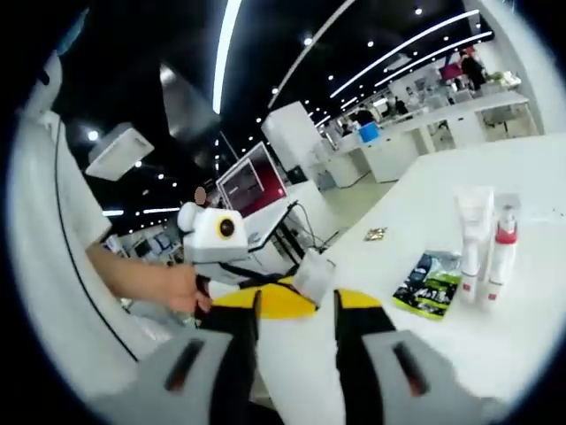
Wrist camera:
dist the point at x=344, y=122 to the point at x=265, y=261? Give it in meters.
4.442 meters
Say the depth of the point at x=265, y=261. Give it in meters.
1.832 meters
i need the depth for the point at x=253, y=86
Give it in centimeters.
309.0 centimeters
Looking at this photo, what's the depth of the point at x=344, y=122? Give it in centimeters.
470.7 centimeters
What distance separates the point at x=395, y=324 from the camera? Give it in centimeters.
23.6 centimeters
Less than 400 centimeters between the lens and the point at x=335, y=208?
yes
